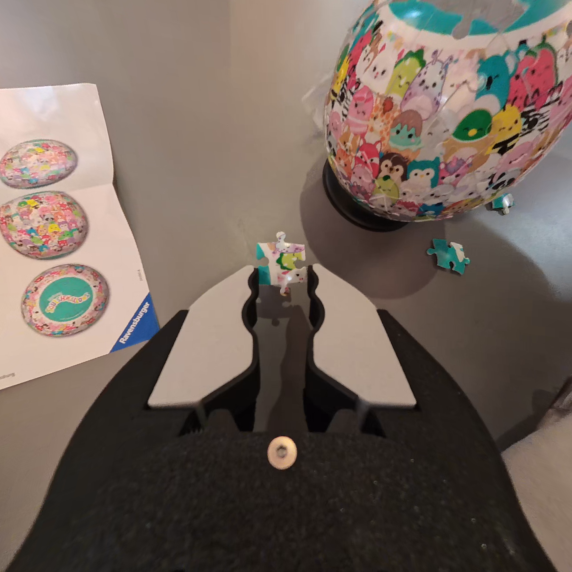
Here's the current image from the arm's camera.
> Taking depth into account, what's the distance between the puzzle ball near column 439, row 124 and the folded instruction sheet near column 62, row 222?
My estimate is 21.5 cm.
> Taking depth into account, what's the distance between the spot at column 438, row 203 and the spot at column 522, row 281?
My estimate is 16.2 cm.
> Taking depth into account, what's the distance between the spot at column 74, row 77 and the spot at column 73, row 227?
My estimate is 13.2 cm.
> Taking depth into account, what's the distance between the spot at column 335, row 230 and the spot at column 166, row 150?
My estimate is 14.5 cm.
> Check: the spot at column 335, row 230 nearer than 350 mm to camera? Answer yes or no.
yes
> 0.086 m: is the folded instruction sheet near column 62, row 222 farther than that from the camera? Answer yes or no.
yes
